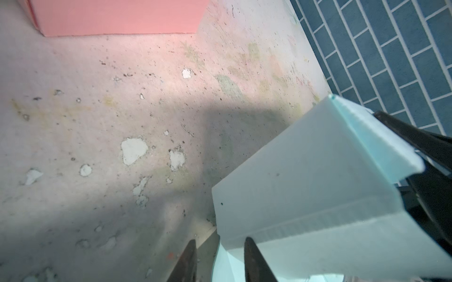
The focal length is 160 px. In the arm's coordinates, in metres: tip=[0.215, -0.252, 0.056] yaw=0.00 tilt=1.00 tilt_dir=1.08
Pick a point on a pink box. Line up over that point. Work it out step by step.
Pink box: pixel (60, 18)
Going straight down, the gripper lands at: (183, 239)
Offset right in the picture ≈ -0.107 m
Offset up in the picture ≈ 0.133 m
Picture right, in the arm's axes = (cos(yaw), sin(yaw)) = (cos(0.00), sin(0.00)) = (1.000, 0.000)
Picture up, in the arm's axes = (-sin(yaw), cos(yaw)) = (0.000, 1.000)
Move = offset right * picture right + offset up * picture up = -0.107 * (1.000, 0.000) + 0.133 * (0.000, 1.000) = (-0.107, 0.133) m
New position = tip + move = (0.215, -0.252) + (-0.107, 0.133) = (0.108, -0.119) m
Distance to move = sqrt((-0.107)^2 + 0.133^2) = 0.171 m
Already lined up (within 0.02 m)? 0.171 >= 0.02, so no
